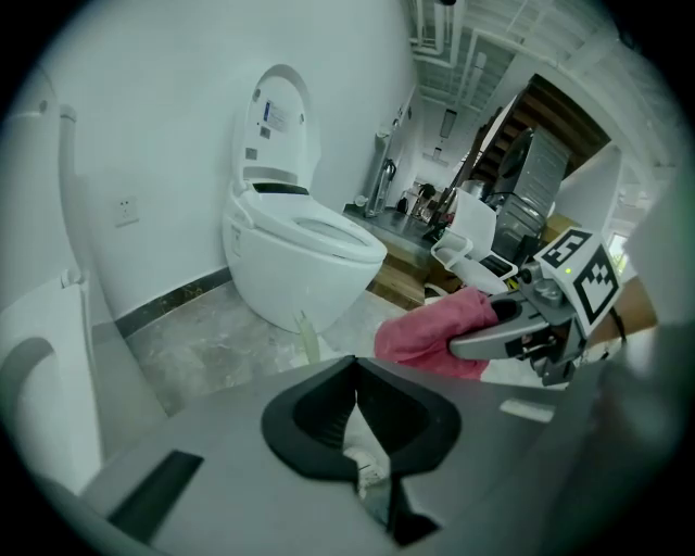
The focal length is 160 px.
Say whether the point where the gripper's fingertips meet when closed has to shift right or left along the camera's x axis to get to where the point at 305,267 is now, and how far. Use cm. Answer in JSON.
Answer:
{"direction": "left", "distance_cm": 13.2}

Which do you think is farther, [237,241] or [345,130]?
[345,130]

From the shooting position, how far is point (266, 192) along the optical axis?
49.5cm

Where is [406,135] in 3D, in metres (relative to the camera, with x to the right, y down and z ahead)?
(0.998, -2.454, 2.222)

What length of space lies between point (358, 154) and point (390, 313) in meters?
1.460

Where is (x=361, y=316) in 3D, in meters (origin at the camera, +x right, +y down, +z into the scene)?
(0.070, 0.221, 0.910)

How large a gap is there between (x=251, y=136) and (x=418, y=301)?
1223 millimetres

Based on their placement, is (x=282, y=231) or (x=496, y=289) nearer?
(x=282, y=231)

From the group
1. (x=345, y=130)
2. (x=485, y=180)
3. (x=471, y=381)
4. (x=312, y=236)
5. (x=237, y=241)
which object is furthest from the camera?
(x=485, y=180)

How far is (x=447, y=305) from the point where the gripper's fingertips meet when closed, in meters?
0.124

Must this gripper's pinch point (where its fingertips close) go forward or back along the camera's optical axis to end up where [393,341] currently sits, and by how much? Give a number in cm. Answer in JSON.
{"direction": "forward", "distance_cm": 7.9}

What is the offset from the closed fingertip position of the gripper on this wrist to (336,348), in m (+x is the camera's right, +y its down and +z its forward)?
(-0.063, 0.257, 0.576)

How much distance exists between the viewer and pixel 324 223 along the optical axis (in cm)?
69.8

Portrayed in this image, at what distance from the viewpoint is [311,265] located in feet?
1.506

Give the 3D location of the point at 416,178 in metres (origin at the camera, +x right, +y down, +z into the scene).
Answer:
(2.052, -3.000, 4.343)

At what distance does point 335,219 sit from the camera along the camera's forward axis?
70.6 centimetres

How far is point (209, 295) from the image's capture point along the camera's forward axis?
26.36 inches

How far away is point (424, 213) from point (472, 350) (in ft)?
18.561

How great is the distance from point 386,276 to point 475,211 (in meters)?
0.880

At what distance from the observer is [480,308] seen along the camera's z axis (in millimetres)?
150

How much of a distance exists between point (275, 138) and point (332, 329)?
2.881ft

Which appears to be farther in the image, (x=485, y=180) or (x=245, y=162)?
(x=485, y=180)

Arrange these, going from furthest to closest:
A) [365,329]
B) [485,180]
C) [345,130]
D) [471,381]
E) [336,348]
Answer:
1. [485,180]
2. [345,130]
3. [365,329]
4. [336,348]
5. [471,381]

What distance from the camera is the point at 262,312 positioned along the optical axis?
2.169 ft

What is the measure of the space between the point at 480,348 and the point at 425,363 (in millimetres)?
67

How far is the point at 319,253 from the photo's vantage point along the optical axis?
449 millimetres

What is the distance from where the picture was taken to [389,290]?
3.603ft
